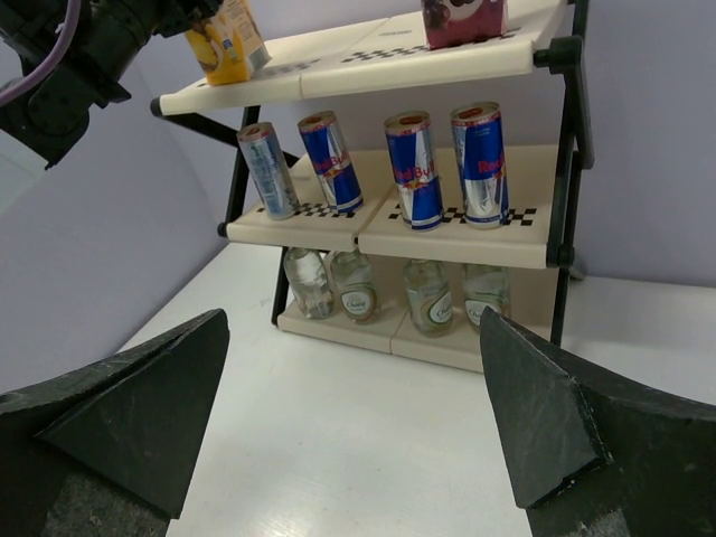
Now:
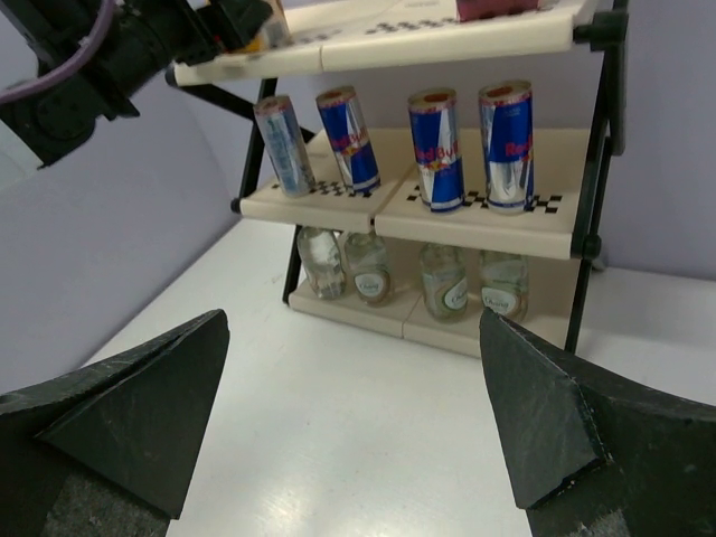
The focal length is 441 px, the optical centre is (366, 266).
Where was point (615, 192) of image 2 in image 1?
[589, 204]
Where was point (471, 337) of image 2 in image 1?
[458, 349]
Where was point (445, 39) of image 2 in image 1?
[417, 66]
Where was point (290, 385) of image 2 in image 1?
[281, 406]
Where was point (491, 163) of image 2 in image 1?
[466, 181]
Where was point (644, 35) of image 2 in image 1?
[604, 57]
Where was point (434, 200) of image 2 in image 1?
[414, 218]
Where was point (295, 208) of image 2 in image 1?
[281, 230]
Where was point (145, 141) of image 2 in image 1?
[131, 170]
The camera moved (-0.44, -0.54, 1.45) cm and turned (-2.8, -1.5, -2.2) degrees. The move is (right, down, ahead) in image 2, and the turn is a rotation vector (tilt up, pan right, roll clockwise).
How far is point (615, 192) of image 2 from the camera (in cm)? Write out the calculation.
Same point in image 1: (589, 204)
Lens distortion: small
With the camera's turn undone = (589, 204) rotated by (2.8, 1.5, 2.2) degrees = (608, 190)
Shift in x = 608 − 615 = -7 px, too small to triangulate
Depth ≈ 63.1 cm
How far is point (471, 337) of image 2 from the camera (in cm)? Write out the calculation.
Same point in image 1: (458, 349)
Lens distortion: small
With the camera's turn undone = (458, 349) rotated by (2.8, 1.5, 2.2) degrees = (466, 331)
Shift in y = 331 − 337 = -6 px, too small to triangulate
Depth ≈ 62.4 cm
